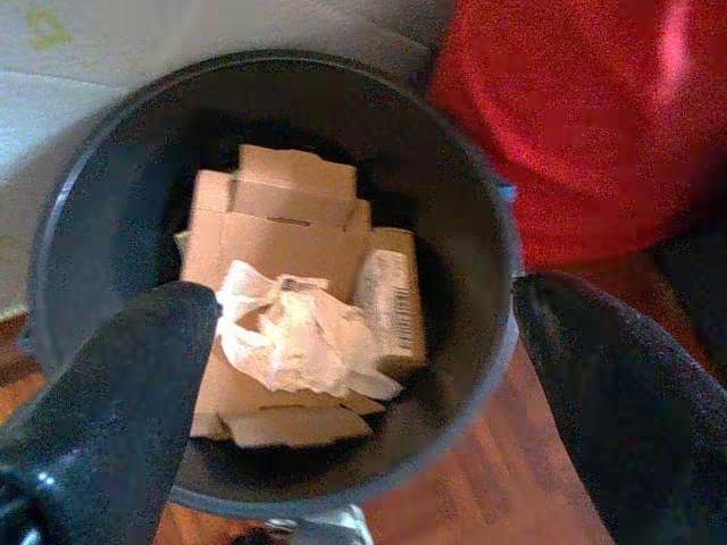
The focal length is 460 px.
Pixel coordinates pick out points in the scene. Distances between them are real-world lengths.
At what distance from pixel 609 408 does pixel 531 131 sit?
0.924 ft

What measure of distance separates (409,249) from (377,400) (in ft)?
0.437

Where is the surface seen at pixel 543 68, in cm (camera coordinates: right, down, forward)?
(10.8, -11.9, 27.5)

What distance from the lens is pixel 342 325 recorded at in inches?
15.06

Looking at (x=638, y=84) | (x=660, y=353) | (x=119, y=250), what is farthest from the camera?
(x=119, y=250)

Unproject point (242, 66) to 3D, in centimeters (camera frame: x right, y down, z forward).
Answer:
(-8.6, -14.4, 32.9)

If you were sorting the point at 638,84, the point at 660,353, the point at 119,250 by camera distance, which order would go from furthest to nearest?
the point at 119,250
the point at 638,84
the point at 660,353

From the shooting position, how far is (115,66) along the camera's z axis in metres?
0.286

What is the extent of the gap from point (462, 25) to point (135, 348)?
0.996ft

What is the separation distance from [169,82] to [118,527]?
315mm

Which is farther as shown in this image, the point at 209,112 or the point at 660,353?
the point at 209,112

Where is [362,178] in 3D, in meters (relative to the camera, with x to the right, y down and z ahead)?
(0.000, -0.084, 0.438)

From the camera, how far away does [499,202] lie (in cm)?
31.8

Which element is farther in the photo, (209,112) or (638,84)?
(209,112)

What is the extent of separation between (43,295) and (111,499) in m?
0.255

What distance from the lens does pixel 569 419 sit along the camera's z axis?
0.079 meters

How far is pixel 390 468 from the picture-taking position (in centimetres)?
25.5

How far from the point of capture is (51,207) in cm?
28.2

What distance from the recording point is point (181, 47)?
295 mm

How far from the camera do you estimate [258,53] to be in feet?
1.078

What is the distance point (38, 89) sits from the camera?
27.6cm

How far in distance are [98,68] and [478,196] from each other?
26.2cm

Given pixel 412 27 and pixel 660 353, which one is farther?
pixel 412 27
